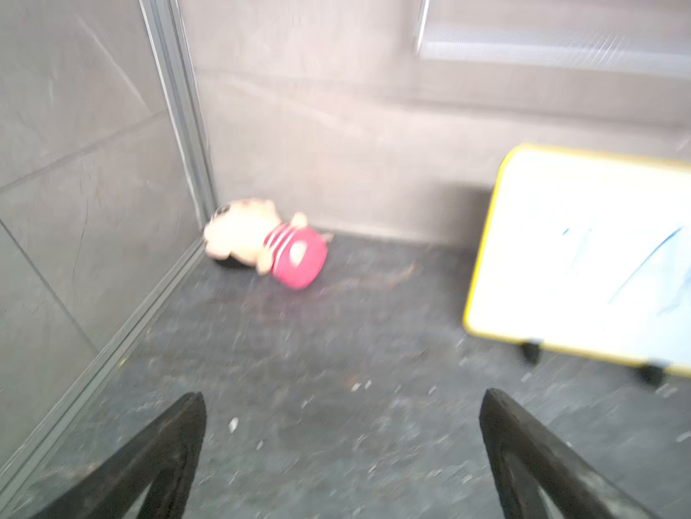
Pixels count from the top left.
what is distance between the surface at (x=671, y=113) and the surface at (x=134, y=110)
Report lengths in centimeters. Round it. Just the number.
72
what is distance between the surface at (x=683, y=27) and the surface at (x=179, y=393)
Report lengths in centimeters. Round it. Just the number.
68
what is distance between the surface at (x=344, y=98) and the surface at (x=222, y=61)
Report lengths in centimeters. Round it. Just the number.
19
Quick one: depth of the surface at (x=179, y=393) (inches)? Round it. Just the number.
12
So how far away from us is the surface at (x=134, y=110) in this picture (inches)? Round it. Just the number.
15
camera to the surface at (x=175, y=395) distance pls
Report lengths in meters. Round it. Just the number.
0.30
